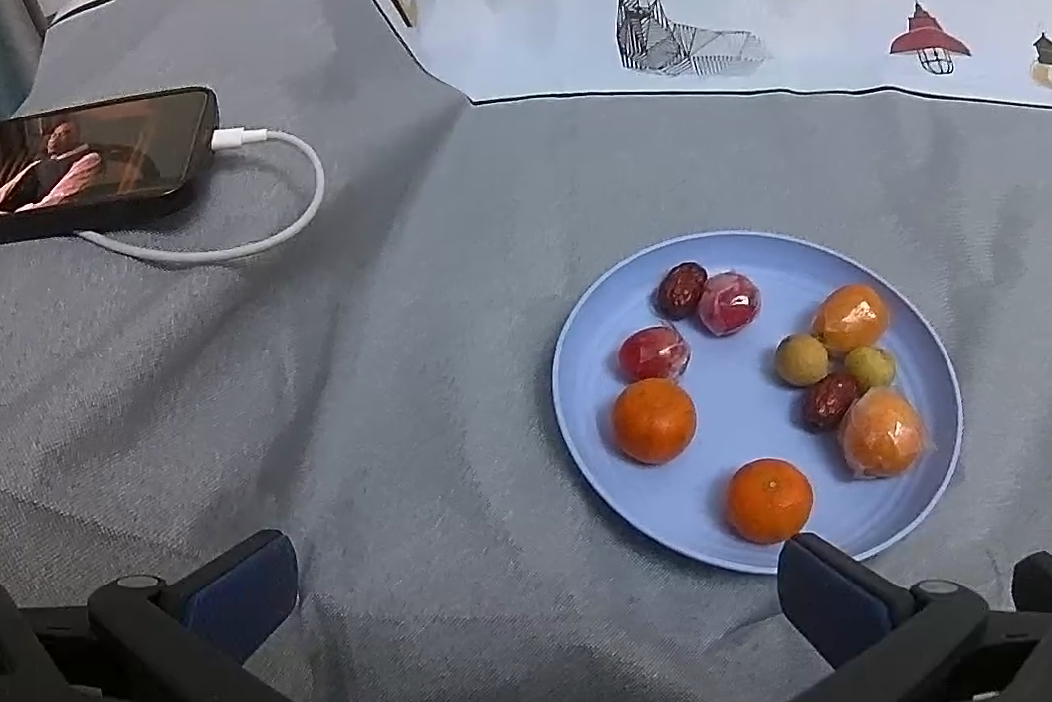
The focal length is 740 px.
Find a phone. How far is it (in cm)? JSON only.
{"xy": [111, 163], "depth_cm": 25.2}
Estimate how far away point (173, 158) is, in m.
0.256
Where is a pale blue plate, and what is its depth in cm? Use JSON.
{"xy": [741, 406], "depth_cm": 35.8}
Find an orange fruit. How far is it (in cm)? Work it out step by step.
Position in the image: (769, 492)
Edge pixels: (769, 459), (769, 543)
Apparent size = 543 − 459 = 84 px
True size ≈ 3.6 cm
Distance from the camera = focal length × true size / apparent size = 740 × 3.6 / 84 = 31.7 cm
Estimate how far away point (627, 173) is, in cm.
48.5
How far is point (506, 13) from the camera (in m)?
0.596
